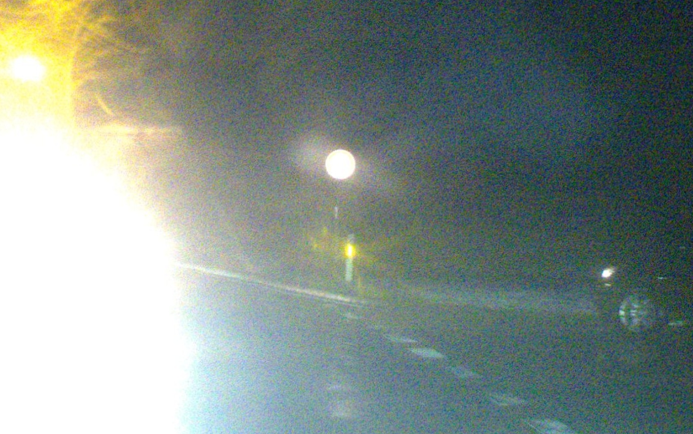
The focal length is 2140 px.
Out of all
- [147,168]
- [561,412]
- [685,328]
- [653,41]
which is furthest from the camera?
[147,168]

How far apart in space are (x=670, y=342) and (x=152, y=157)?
142 feet

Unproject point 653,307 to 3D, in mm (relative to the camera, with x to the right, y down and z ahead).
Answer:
(3915, 1141, 27267)

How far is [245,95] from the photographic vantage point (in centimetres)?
4490

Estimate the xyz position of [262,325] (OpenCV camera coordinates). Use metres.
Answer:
(-1.76, 2.27, 44.91)

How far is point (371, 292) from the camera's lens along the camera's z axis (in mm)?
45000

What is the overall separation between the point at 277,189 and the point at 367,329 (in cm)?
348

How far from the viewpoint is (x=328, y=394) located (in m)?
44.9

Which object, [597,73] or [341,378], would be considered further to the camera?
[597,73]

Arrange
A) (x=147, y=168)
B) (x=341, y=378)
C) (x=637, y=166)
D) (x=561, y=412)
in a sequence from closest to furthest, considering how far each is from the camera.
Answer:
1. (x=561, y=412)
2. (x=341, y=378)
3. (x=637, y=166)
4. (x=147, y=168)

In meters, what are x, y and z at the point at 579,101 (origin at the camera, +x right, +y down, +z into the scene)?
(8.22, -4.05, 75.67)

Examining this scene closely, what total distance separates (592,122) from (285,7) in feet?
107

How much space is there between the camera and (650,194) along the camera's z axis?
57.0 m

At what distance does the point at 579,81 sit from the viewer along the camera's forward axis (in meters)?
75.6

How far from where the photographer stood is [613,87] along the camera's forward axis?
247ft

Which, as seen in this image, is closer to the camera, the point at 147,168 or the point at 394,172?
the point at 394,172

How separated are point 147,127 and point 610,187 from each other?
19.5 meters

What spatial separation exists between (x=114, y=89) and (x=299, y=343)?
30.8m

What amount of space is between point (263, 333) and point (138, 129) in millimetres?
27229

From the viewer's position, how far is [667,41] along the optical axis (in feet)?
102

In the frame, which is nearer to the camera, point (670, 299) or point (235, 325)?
point (670, 299)

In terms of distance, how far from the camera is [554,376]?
67.7ft

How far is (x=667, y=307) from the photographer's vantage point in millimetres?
27296
